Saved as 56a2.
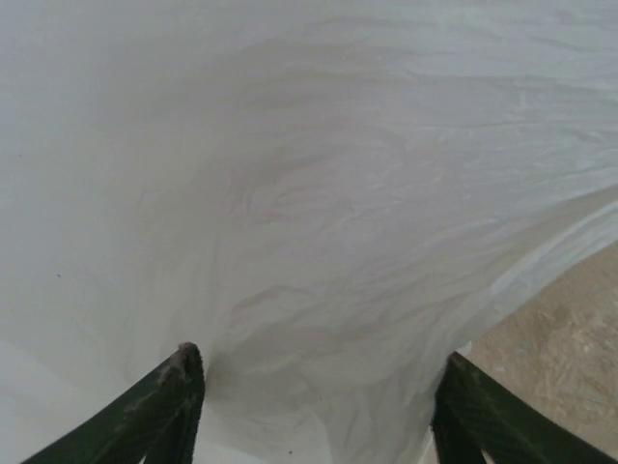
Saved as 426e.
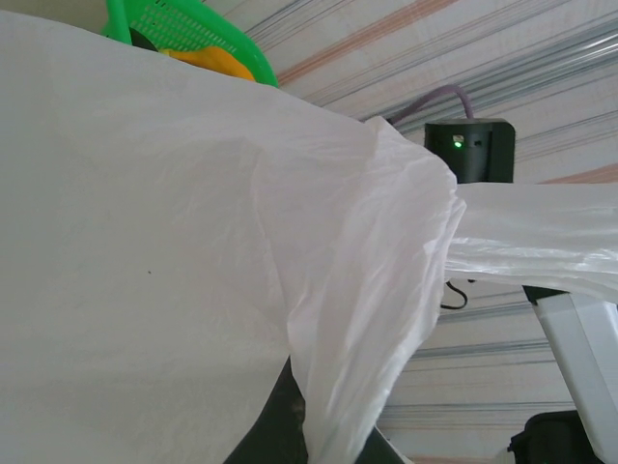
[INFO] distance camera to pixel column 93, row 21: 0.41 m
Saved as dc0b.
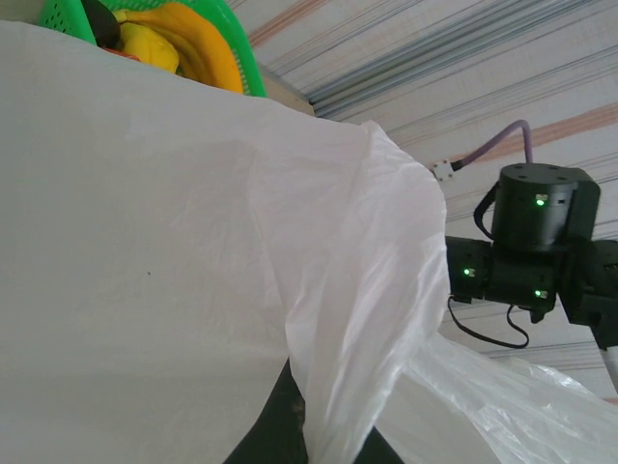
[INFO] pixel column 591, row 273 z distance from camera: 0.29 m
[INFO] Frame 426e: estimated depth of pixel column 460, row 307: 0.80 m
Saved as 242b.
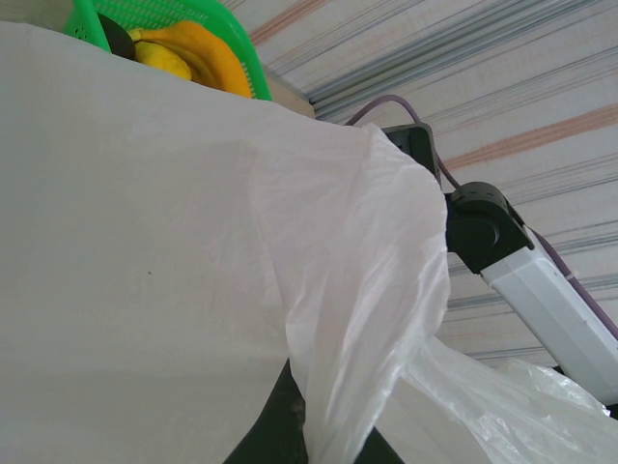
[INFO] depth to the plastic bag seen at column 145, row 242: 0.21 m
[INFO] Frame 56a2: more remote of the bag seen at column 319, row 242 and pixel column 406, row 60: the bag seen at column 319, row 242
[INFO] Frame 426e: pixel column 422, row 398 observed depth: 0.82 m
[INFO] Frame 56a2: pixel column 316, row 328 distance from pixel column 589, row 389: 0.07 m
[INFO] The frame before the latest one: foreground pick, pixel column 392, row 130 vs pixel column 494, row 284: pixel column 494, row 284
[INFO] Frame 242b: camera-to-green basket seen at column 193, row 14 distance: 0.45 m
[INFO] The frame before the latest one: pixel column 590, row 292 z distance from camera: 0.29 m
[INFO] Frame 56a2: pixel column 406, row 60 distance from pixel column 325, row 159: 0.03 m
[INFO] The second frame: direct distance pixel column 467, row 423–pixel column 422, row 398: 0.10 m
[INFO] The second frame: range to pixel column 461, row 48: 0.72 m
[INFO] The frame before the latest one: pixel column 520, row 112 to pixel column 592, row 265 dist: 0.58 m
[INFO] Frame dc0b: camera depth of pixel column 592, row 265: 0.29 m
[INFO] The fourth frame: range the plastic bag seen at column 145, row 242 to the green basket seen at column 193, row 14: 0.36 m
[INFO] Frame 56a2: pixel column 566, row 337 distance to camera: 0.10 m
